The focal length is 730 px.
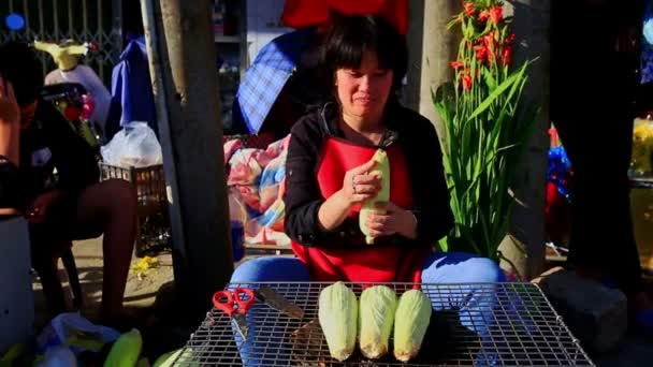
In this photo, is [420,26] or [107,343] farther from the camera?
[420,26]

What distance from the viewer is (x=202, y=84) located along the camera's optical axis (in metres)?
3.16

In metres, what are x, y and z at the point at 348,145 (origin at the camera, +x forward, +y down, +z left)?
(2.27, -0.12, -0.07)

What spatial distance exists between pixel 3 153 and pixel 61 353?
775mm

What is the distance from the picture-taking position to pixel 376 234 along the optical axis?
80.2 inches

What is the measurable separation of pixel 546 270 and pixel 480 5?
4.63 ft

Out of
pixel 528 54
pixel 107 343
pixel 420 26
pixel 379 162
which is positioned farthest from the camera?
pixel 420 26

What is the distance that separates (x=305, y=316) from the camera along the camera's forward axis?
6.04 ft

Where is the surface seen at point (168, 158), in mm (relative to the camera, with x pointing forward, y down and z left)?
(3236, -113, 707)

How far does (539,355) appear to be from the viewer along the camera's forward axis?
1.67 m

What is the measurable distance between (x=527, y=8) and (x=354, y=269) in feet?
5.01

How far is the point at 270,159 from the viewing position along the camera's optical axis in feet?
16.0

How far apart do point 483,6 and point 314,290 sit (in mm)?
1503

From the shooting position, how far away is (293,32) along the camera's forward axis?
19.6 ft

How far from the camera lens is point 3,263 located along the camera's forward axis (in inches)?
100

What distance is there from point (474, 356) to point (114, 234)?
6.51 ft

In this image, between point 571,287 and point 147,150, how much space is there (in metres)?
2.61

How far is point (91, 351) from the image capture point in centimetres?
259

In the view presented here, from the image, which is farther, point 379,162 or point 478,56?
point 478,56

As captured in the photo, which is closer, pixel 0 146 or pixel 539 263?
pixel 0 146

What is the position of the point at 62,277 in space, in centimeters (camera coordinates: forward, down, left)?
(429, 56, 156)

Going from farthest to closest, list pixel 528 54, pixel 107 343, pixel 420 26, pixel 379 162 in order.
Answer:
pixel 420 26 → pixel 528 54 → pixel 107 343 → pixel 379 162

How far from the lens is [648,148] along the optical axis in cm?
468
